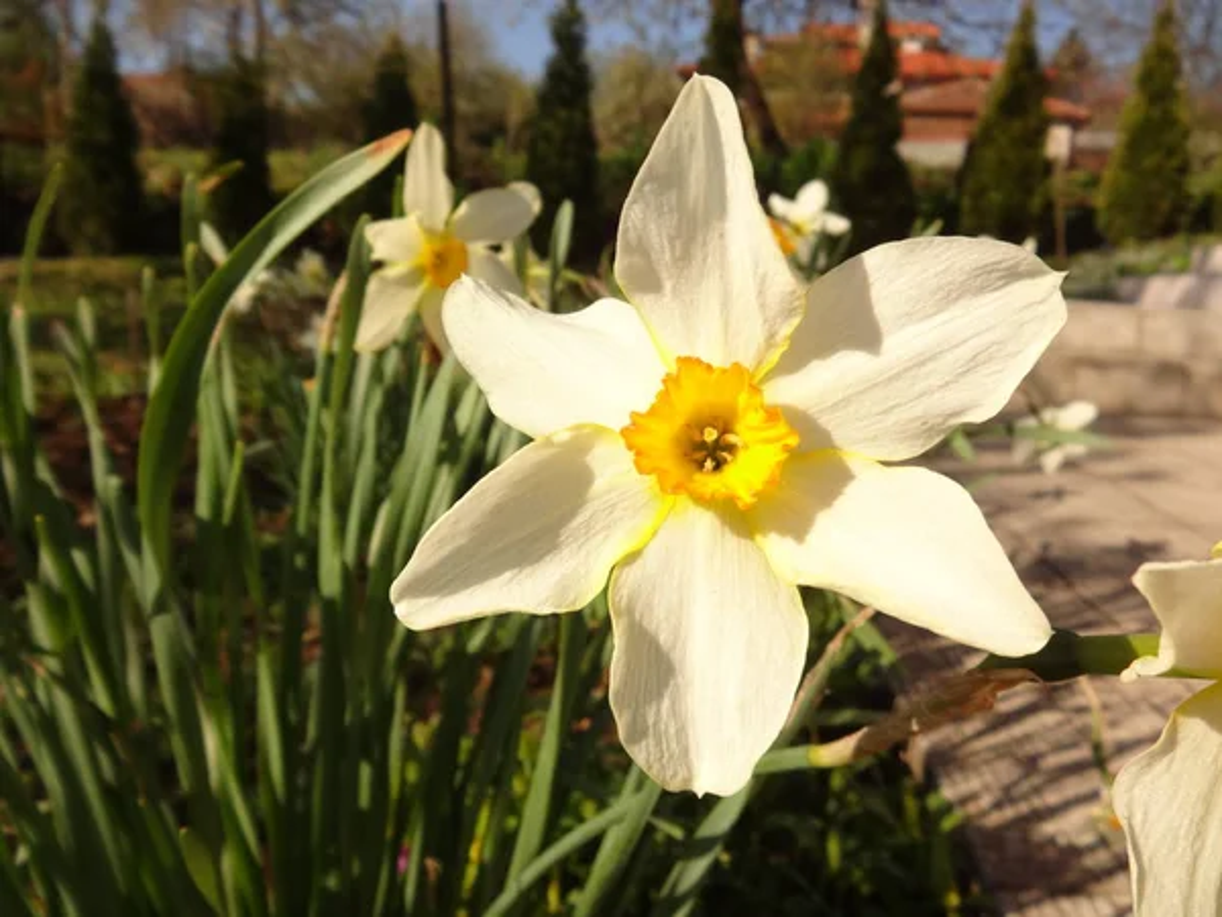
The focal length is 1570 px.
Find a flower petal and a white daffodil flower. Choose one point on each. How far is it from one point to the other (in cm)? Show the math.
Flower petal: at (915, 343), depth ≈ 16.1 cm
White daffodil flower: at (734, 451), depth ≈ 17.6 cm
Difference across the image ≈ 2.1 cm
Depth difference = 17.6 - 16.1 = 1.5 cm
Straight-line distance = √(difference across the image² + depth difference²) = √(2.1² + 1.5²) = 2.6 cm
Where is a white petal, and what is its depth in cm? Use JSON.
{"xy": [899, 549], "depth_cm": 15.7}
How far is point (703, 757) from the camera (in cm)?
15.4
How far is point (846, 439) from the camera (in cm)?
16.5
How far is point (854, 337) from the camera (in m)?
0.163
